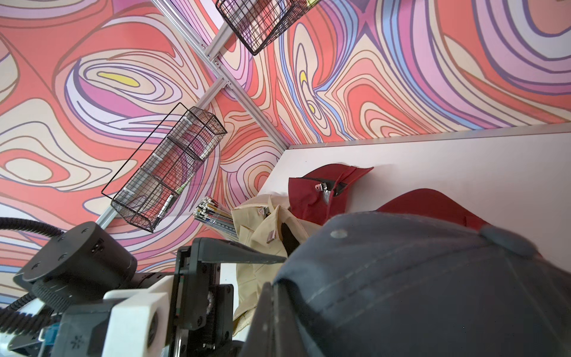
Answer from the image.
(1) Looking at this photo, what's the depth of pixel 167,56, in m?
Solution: Depth: 0.674 metres.
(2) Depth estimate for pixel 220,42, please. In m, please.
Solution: Estimated at 0.641 metres.
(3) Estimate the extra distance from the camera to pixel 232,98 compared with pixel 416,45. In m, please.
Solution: By about 0.428 metres.
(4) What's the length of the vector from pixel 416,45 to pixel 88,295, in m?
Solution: Straight line: 0.574 metres.
